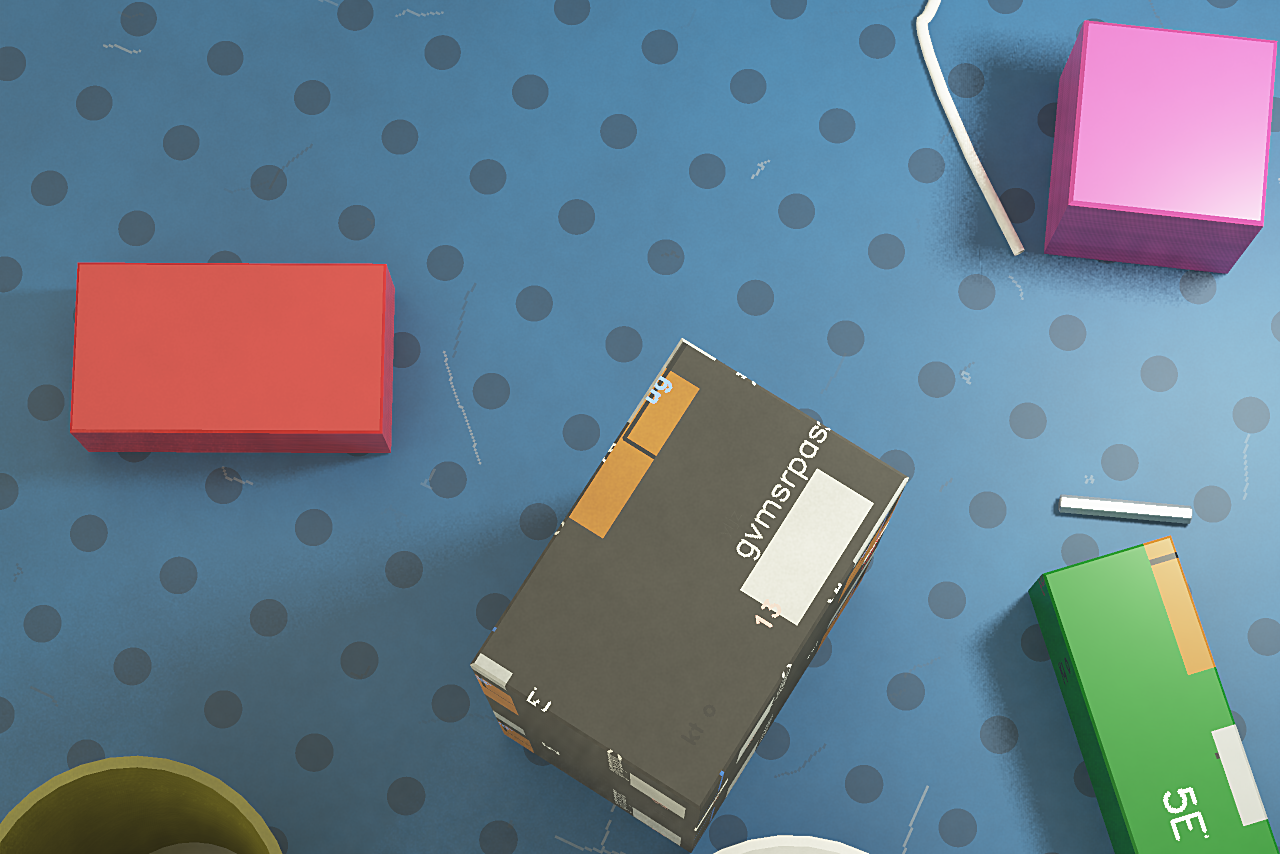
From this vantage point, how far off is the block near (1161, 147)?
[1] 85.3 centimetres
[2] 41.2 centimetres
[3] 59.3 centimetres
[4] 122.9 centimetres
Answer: 1
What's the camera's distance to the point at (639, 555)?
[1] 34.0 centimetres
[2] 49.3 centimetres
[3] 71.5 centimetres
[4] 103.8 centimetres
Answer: 3
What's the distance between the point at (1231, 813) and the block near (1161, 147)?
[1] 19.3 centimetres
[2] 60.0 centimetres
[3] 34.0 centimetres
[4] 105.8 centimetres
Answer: 1
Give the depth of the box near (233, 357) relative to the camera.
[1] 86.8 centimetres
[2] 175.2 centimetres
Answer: 1
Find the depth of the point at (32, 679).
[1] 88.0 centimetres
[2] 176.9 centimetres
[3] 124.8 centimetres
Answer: 1
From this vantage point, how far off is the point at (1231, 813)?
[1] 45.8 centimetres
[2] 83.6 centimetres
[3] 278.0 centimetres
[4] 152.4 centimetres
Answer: 2
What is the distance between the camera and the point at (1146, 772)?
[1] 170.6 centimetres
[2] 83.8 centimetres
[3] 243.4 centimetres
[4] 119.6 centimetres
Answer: 2
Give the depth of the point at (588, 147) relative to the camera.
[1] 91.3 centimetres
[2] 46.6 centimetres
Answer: 1
